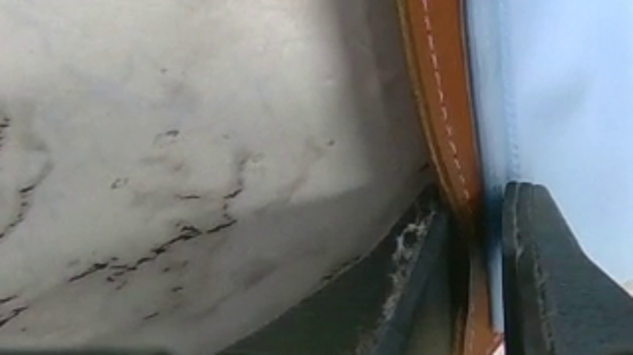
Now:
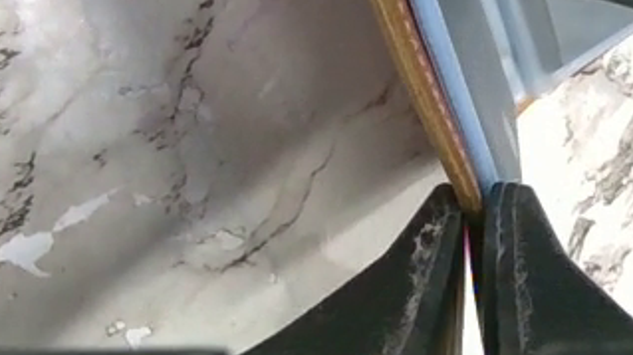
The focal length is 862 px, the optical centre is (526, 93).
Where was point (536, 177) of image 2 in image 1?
out of view
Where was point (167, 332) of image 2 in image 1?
hidden
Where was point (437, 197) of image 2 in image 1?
on the gripper
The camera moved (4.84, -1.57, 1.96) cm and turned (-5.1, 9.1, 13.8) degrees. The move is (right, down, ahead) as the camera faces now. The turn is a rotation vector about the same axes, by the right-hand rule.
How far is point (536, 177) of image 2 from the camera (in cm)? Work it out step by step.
In image 1: out of view, so can't triangulate
Estimated depth ~ 23.8 cm
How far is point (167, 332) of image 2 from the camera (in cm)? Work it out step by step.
In image 1: hidden, so can't triangulate
Estimated depth ~ 15.9 cm
